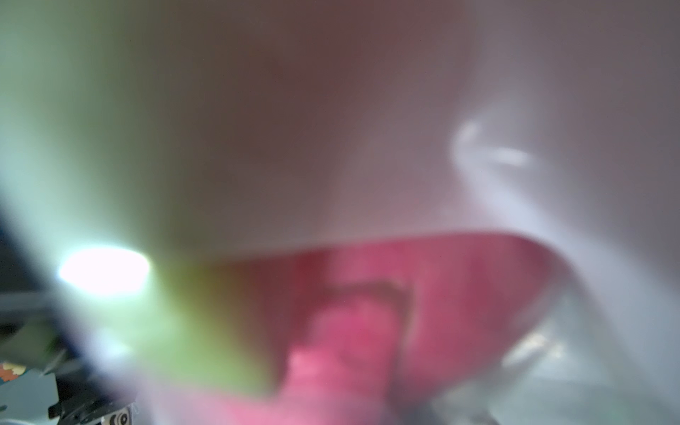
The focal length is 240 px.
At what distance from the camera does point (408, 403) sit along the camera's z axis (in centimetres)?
6.1

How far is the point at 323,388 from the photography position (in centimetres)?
7.2

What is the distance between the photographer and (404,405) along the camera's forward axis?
0.199 ft

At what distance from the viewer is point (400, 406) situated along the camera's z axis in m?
0.06

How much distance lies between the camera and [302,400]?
6.2cm

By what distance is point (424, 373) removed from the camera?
0.13m

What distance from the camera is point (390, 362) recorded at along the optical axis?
75 mm
